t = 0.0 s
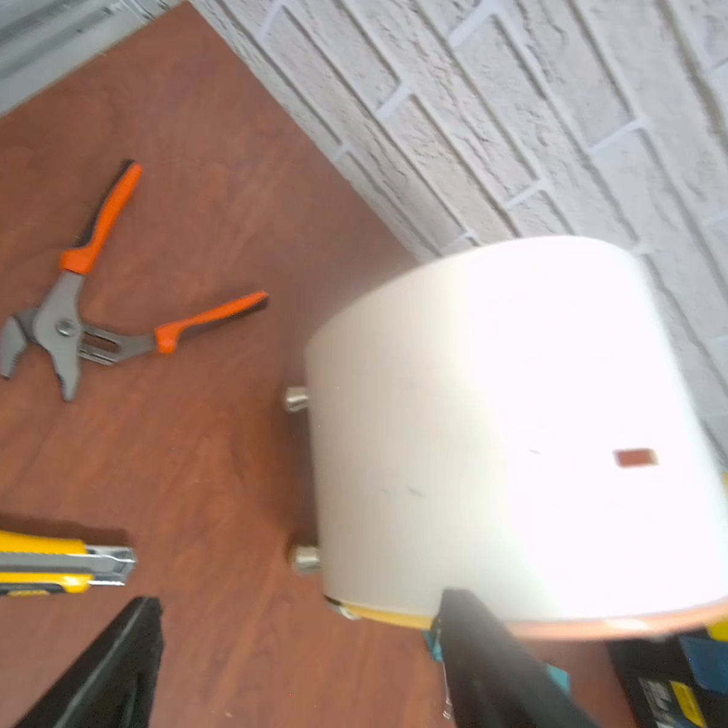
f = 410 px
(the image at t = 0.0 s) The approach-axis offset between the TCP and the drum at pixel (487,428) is 98 millimetres.
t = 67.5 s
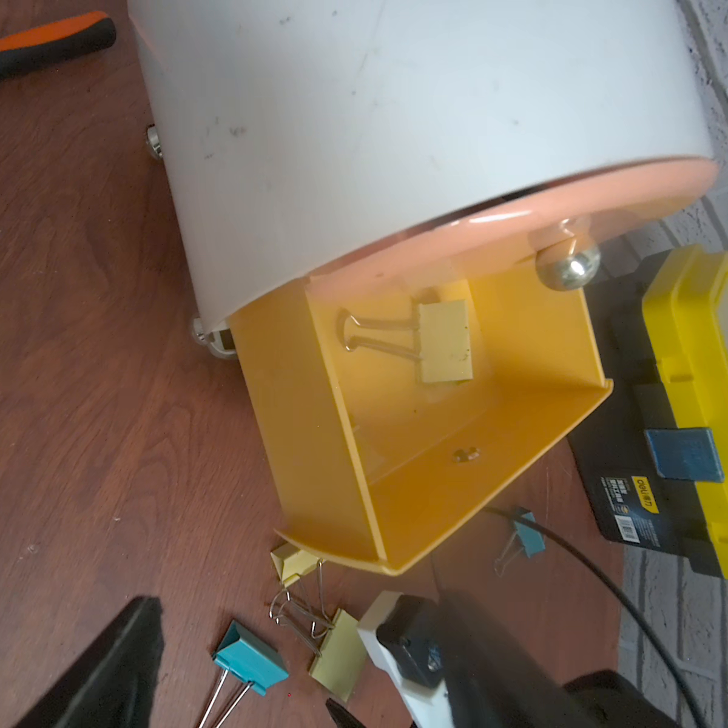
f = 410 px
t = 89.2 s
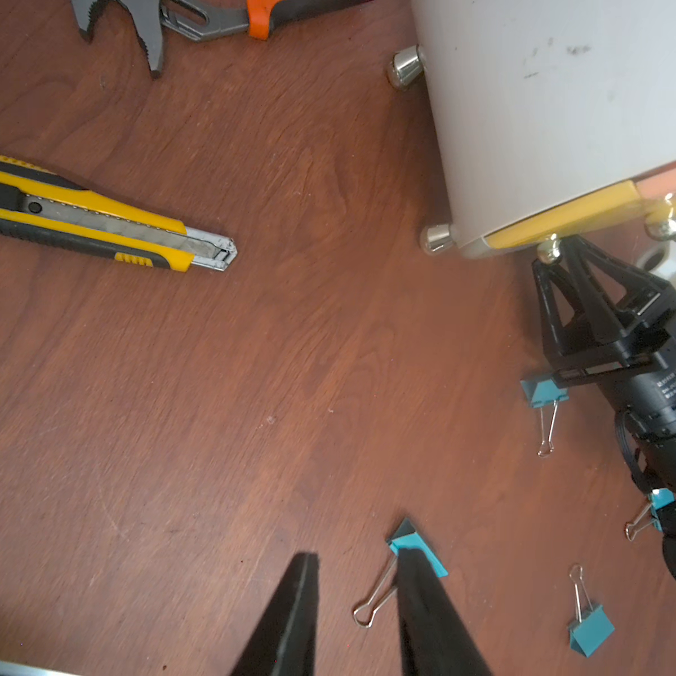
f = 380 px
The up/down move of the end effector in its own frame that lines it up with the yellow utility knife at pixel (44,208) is 59 millimetres up.
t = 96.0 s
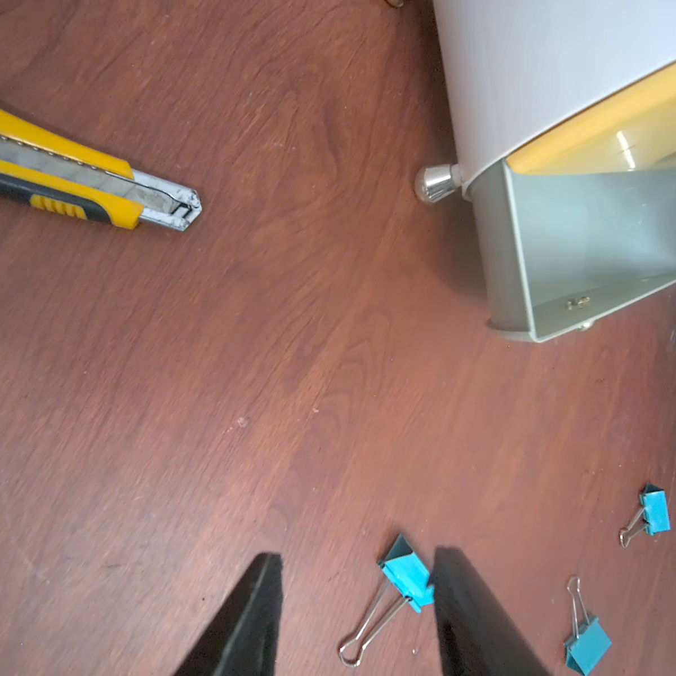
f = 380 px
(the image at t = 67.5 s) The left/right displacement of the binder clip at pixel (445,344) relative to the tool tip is 90 millimetres right.
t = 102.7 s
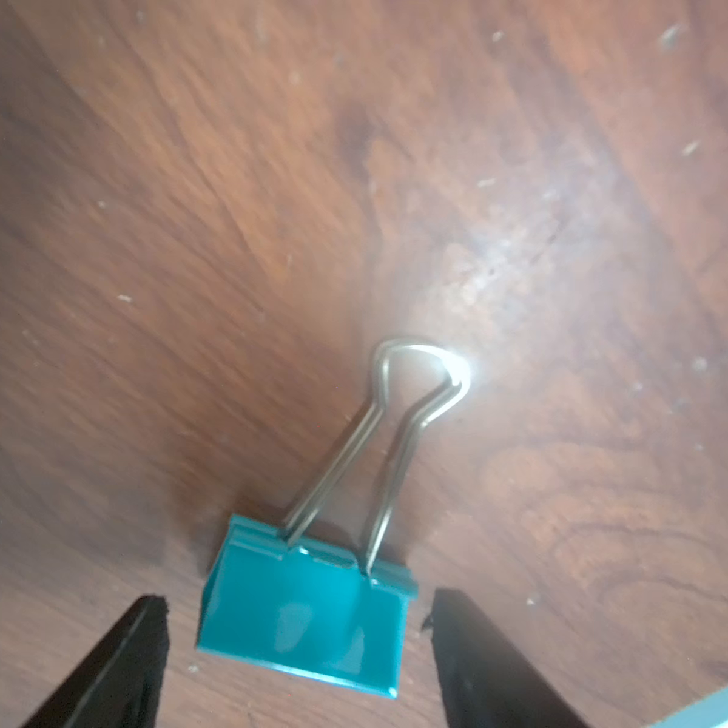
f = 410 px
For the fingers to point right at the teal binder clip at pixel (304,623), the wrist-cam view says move down.
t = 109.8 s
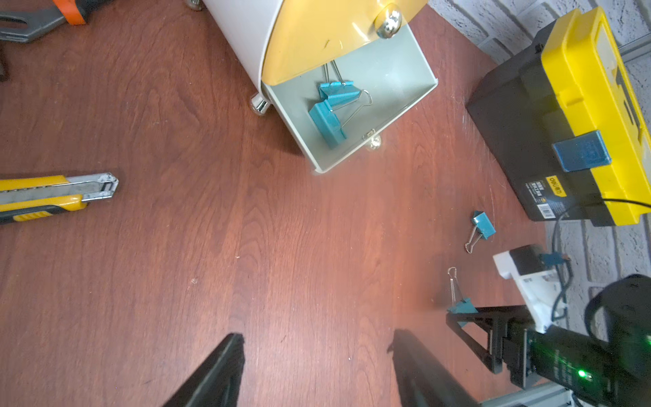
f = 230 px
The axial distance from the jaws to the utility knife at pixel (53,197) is 100 millimetres.
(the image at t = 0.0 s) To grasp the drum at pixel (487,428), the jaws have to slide right.
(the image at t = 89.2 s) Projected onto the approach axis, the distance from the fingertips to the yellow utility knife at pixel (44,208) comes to 145 millimetres.
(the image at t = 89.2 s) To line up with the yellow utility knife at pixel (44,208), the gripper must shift left.
